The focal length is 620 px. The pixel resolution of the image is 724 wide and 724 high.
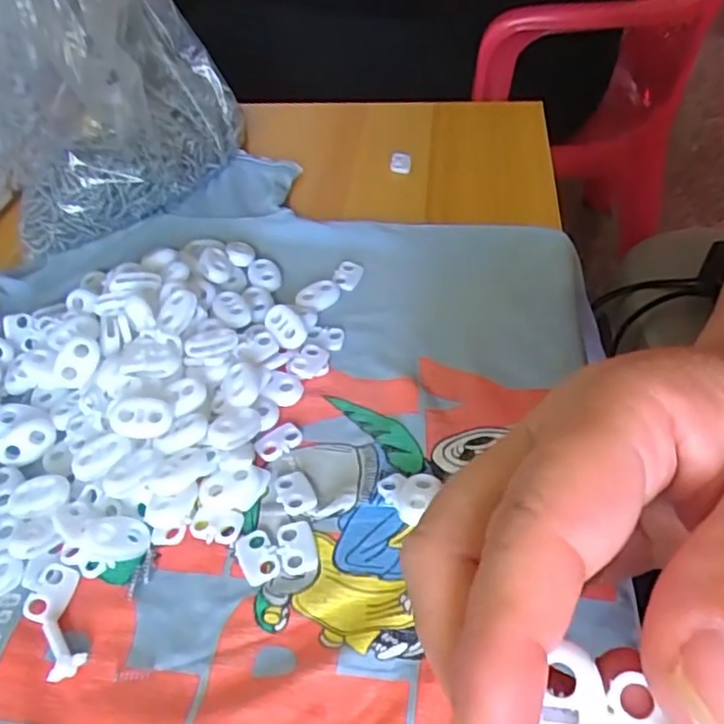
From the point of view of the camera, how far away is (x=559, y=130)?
2.890 ft

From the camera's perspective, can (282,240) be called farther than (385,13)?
No

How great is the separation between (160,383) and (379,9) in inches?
27.97

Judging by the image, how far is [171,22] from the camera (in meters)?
0.359

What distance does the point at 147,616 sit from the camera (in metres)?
0.203

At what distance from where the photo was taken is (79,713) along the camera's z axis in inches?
7.25

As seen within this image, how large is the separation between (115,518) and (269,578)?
58 mm

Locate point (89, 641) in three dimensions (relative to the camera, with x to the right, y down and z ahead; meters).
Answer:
(-0.087, 0.089, 0.199)

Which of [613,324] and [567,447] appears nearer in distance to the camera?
[567,447]

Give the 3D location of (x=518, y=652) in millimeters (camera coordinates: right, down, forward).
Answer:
(24, 45, 97)

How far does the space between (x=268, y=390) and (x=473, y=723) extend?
6.92 inches

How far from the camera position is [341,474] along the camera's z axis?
23.5cm

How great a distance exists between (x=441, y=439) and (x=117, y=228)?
0.226 m

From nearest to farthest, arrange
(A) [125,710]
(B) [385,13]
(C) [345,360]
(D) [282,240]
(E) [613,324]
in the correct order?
1. (A) [125,710]
2. (C) [345,360]
3. (D) [282,240]
4. (E) [613,324]
5. (B) [385,13]

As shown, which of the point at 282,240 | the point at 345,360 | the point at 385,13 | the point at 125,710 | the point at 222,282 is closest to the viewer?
the point at 125,710

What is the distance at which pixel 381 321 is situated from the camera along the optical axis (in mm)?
292

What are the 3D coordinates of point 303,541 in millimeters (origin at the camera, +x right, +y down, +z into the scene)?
(-20, 62, 216)

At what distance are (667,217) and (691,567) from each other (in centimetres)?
127.2

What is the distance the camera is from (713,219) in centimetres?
120.6

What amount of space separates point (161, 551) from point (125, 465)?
0.112ft

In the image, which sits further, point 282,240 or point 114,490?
point 282,240

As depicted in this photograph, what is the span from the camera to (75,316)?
0.279 meters

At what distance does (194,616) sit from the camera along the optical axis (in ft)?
0.663
